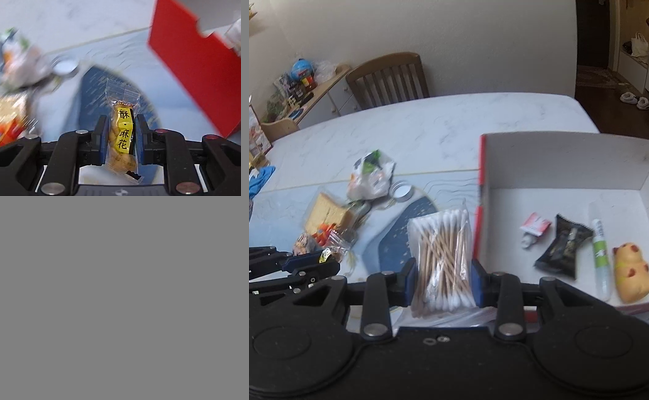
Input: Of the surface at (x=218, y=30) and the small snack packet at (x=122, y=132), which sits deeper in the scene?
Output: Of the surface at (x=218, y=30) and the small snack packet at (x=122, y=132), the one sitting further away is the surface at (x=218, y=30).
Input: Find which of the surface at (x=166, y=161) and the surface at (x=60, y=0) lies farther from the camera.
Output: Of the surface at (x=166, y=161) and the surface at (x=60, y=0), the one with the larger depth is the surface at (x=60, y=0).
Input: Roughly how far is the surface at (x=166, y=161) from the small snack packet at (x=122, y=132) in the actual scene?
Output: The direct distance between the surface at (x=166, y=161) and the small snack packet at (x=122, y=132) works out to 6.2 cm.
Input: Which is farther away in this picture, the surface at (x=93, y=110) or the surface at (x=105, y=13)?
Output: Of the surface at (x=93, y=110) and the surface at (x=105, y=13), the more distant from the viewpoint is the surface at (x=105, y=13).
